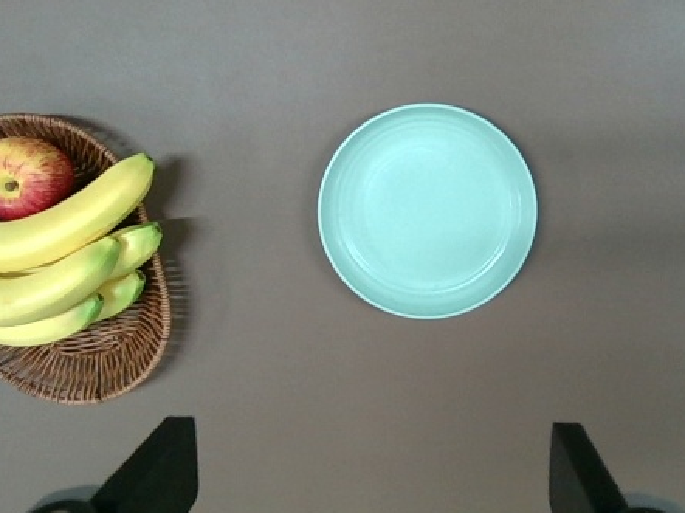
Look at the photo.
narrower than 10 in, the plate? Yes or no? yes
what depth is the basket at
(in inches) 23 in
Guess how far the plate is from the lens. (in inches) 22 in
